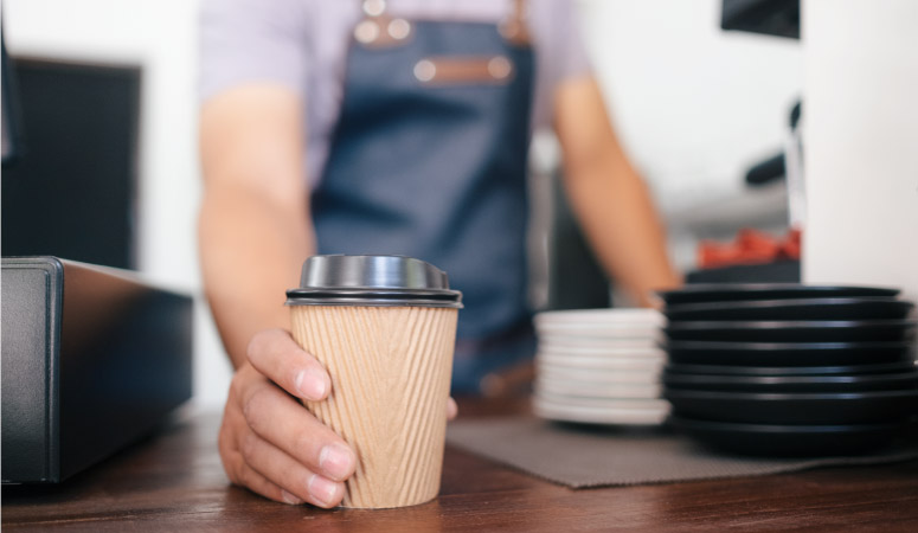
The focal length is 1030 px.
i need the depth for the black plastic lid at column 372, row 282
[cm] Roughly 48.9 centimetres from the viewpoint.
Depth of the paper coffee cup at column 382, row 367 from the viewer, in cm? The depth is 49.4 centimetres.
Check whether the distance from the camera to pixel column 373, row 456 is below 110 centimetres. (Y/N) Y
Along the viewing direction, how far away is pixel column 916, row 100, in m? Around 0.641 metres.
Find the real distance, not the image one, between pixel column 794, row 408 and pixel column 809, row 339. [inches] They're about 1.6 inches apart.
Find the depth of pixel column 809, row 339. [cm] Around 58.2 centimetres.
